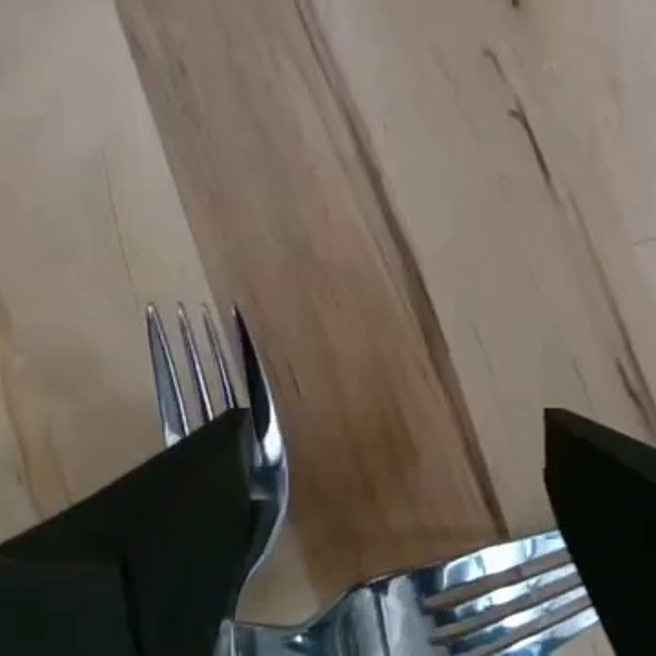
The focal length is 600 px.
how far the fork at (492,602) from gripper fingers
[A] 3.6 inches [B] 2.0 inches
B

